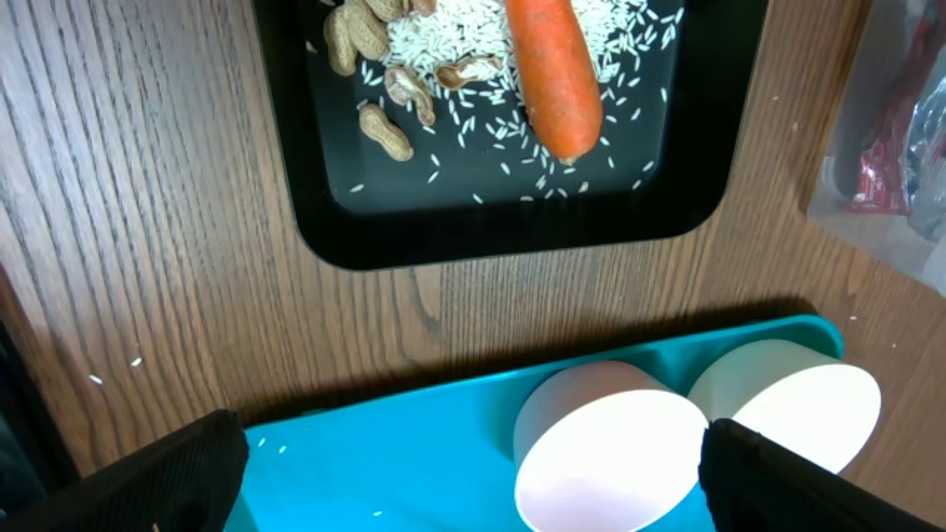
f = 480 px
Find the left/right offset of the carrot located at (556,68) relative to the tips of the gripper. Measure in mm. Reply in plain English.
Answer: My estimate is 32 mm to the right.
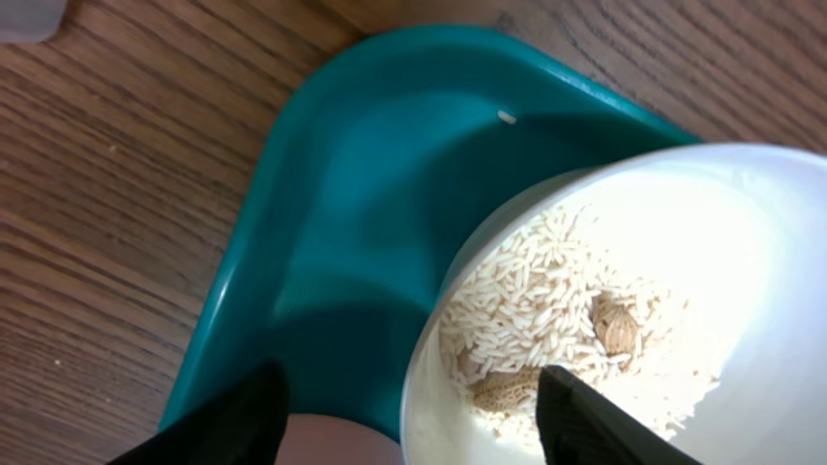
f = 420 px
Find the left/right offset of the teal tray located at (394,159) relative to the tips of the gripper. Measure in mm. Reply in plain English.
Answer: My estimate is 5 mm to the left.
